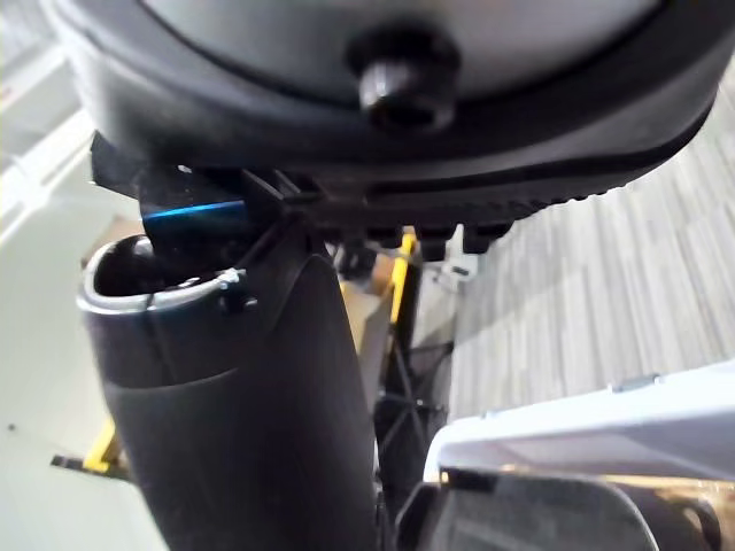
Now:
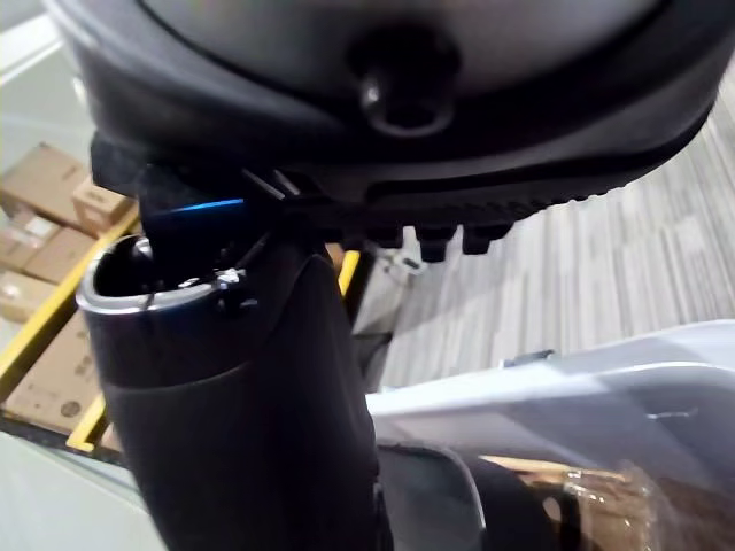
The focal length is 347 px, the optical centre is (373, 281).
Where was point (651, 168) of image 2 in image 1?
on the gripper
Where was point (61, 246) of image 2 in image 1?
hidden
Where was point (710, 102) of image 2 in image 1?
on the gripper
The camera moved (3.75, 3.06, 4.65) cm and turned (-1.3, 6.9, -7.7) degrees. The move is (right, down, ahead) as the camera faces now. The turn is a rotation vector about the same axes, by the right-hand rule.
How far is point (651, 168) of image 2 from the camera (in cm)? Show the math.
In image 1: it moves with the camera, so can't triangulate
Estimated depth ≈ 6.9 cm
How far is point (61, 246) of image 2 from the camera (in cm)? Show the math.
In image 1: hidden, so can't triangulate
Estimated depth ≈ 121.7 cm
